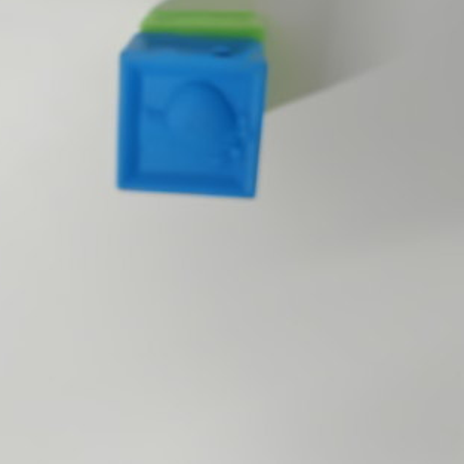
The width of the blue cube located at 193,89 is 52 mm.
